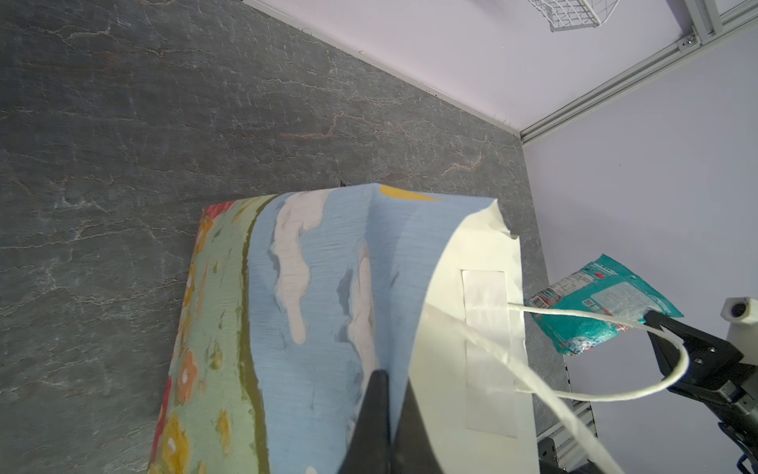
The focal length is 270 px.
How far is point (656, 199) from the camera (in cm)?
59.4
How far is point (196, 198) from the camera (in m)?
0.309
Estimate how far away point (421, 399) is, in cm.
15.0
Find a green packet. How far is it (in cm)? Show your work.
Position in the image: (604, 288)
Edge pixels: (588, 264), (614, 336)
Size in pixels = √((614 - 588)² + (336 - 264)²) = 77 px
True size ≈ 11.2 cm
Distance from the camera = focal length × true size / size in pixels = 270 × 11.2 / 77 = 39.3 cm
